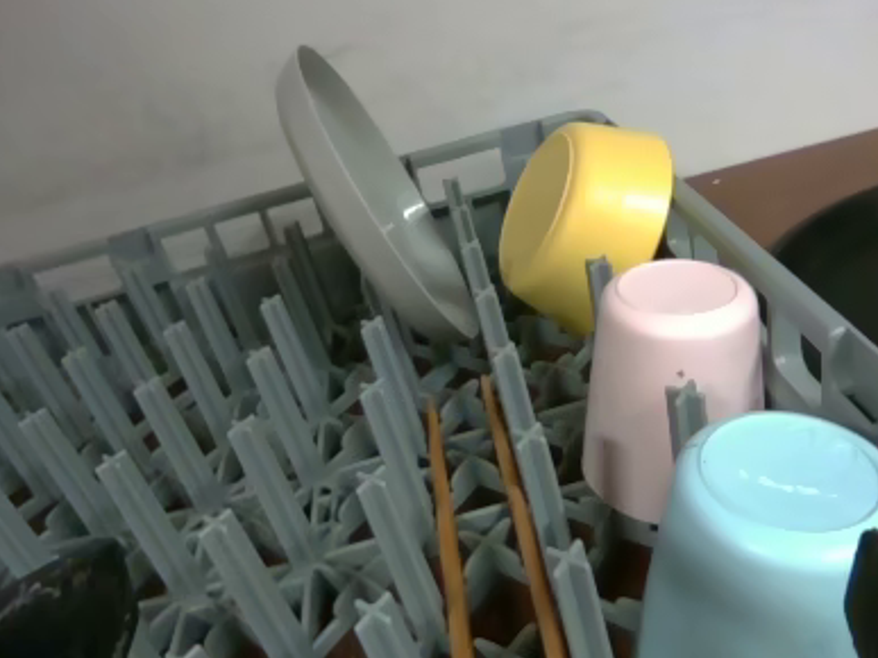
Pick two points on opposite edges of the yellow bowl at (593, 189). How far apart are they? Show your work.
Real size ~ 10.3 cm
Edges: (540, 308), (630, 130)
Size in pixels = sqrt((630 - 540)**2 + (308 - 130)**2) = 199 px
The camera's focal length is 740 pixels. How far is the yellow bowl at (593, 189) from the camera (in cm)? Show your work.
Depth = focal length * real size / size in pixels = 740 * 10.3 / 199 = 38.3 cm
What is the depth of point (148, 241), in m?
0.51
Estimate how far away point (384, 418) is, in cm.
29.1
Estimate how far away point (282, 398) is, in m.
0.34
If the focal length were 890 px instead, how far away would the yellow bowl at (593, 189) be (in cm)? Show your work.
Depth = focal length * real size / size in pixels = 890 * 10.3 / 199 = 46.1 cm
